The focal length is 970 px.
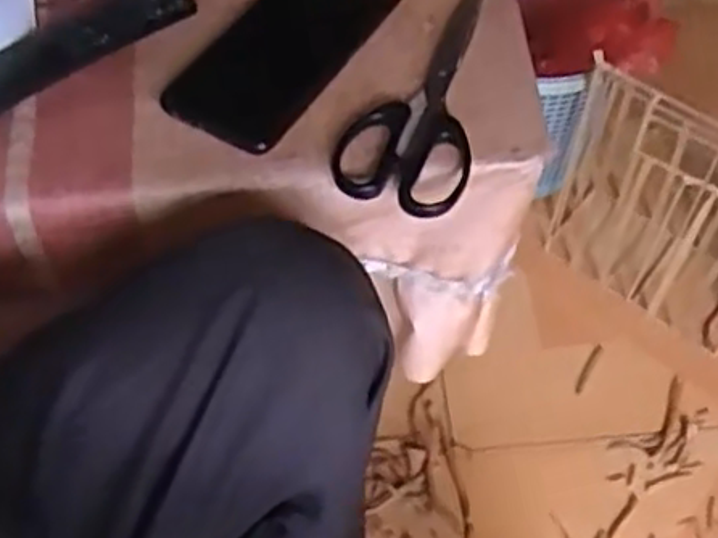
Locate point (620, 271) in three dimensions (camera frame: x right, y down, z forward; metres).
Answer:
(0.277, 0.003, 1.017)

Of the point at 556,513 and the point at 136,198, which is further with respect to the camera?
the point at 556,513

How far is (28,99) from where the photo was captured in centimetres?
56.5

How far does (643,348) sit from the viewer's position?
973 millimetres

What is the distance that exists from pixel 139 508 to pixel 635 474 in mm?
595

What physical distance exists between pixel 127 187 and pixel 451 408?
1.602ft

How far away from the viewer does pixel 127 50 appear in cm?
58.4

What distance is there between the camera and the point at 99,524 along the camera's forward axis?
427 millimetres

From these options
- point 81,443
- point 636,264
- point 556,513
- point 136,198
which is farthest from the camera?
point 636,264

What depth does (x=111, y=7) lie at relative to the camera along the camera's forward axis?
0.60 meters

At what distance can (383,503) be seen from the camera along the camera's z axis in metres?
0.88

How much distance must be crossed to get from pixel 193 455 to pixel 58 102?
242mm

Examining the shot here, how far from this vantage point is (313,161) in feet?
1.81

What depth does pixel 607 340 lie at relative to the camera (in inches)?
38.59

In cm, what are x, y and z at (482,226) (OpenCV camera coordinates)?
(7.5, -2.6, 59.1)

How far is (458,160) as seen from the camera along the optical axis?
55.3 centimetres

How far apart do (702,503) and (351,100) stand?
543mm

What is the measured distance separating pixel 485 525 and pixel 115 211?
0.49 metres

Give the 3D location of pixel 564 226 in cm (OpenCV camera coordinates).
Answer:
(22.1, -4.6, 103.7)

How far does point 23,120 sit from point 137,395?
0.704ft

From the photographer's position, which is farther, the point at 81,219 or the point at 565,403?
the point at 565,403

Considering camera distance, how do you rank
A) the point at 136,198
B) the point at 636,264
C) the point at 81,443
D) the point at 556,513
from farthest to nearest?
the point at 636,264 → the point at 556,513 → the point at 136,198 → the point at 81,443
